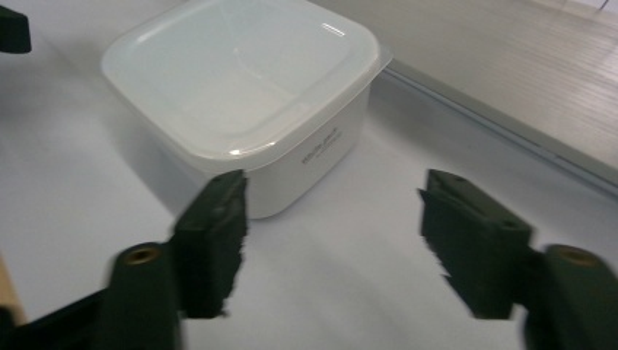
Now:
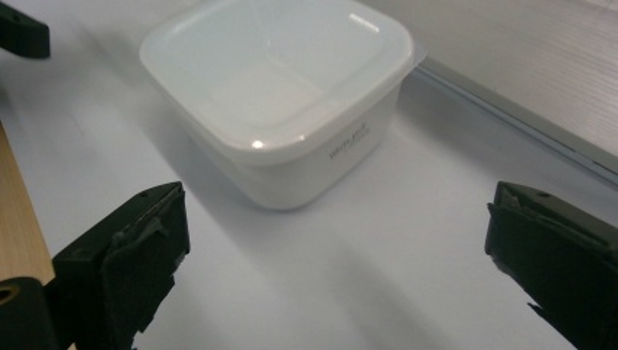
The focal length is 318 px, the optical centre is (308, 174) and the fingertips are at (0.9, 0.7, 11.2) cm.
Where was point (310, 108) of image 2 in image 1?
[280, 114]
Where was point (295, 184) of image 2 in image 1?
[269, 192]
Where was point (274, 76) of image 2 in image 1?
[246, 83]
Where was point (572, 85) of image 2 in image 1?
[533, 83]
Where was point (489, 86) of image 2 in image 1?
[455, 87]
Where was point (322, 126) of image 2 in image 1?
[293, 131]
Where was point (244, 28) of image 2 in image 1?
[212, 36]
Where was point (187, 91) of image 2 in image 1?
[152, 101]
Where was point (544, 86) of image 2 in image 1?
[508, 85]
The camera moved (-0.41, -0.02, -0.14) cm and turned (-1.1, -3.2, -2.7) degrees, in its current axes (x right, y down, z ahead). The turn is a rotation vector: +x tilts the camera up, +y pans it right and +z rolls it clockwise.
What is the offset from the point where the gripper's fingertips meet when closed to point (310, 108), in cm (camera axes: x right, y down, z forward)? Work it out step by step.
Same point in image 1: (280, 114)
Lens distortion: small
Corrected for the turn = (280, 114) rotated by (1.1, 3.2, 2.7) degrees = (301, 107)
Parallax in x = 301 - 310 = -9 px, too small to triangulate
Depth ~ 13.4 cm
Right of the camera = (x - centre x) * depth / focal length = (310 - 308) * 13.4 / 318 = 0.1 cm
Down from the camera = (y - centre y) * depth / focal length = (108 - 174) * 13.4 / 318 = -2.8 cm
From the fingertips = (right, down, depth) - fingertips = (0.1, -2.8, 13.4) - (0.9, 0.7, 11.2) = (-0.8, -3.5, 2.2) cm
Between the fingers? no
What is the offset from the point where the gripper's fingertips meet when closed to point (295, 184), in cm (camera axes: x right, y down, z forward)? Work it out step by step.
Same point in image 1: (269, 192)
Lens distortion: small
Corrected for the turn = (269, 192) rotated by (1.1, 3.2, 2.7) degrees = (286, 184)
Parallax in x = 286 - 295 = -9 px, too small to triangulate
Depth ~ 16.1 cm
Right of the camera = (x - centre x) * depth / focal length = (295 - 308) * 16.1 / 318 = -0.7 cm
Down from the camera = (y - centre y) * depth / focal length = (184 - 174) * 16.1 / 318 = 0.5 cm
From the fingertips = (right, down, depth) - fingertips = (-0.7, 0.5, 16.1) - (0.9, 0.7, 11.2) = (-1.6, -0.2, 4.9) cm
Between the fingers? no
